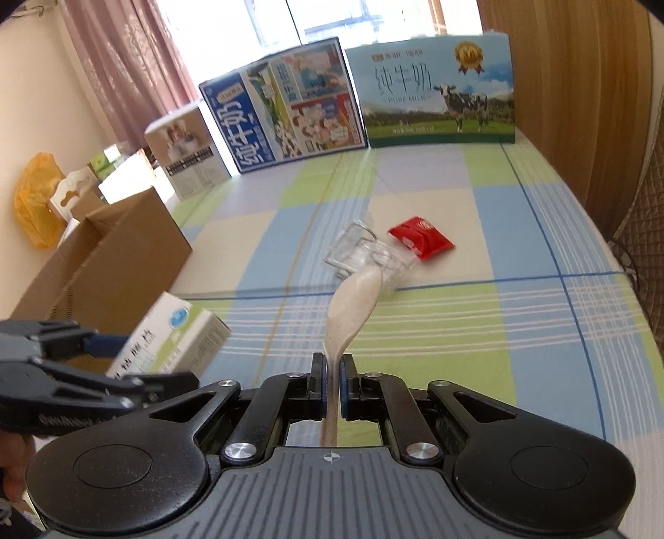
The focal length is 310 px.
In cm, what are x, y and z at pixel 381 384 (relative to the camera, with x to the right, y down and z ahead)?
(1.6, 3.1, 9.3)

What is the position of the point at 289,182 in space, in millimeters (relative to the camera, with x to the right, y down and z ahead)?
(-75, -184, 525)

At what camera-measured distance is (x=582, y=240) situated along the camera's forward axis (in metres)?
0.269

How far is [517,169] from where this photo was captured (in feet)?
1.263

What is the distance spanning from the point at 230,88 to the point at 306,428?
0.560 metres

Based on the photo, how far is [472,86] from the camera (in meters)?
0.386

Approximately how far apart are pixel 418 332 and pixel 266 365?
5.66 inches

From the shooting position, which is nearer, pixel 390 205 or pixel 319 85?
pixel 390 205

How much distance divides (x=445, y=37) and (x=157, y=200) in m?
0.500

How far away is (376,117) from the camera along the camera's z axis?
19.07 inches

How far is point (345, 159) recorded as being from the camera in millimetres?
532

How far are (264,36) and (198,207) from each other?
2789mm

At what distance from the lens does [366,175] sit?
47.1 centimetres

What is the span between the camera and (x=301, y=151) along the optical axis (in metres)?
0.564

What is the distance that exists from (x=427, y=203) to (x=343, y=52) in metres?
0.298

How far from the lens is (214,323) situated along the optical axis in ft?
0.642

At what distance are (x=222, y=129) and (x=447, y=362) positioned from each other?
0.572 meters

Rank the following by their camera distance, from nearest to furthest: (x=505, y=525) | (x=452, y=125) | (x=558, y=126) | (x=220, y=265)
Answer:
1. (x=505, y=525)
2. (x=220, y=265)
3. (x=452, y=125)
4. (x=558, y=126)

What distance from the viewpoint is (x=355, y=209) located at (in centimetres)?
41.3

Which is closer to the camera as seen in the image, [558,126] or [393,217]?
[393,217]

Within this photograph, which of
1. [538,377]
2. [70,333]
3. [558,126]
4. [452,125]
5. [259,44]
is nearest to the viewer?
[70,333]

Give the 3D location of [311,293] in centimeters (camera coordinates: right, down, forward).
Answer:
(-2.1, 0.8, 33.1)
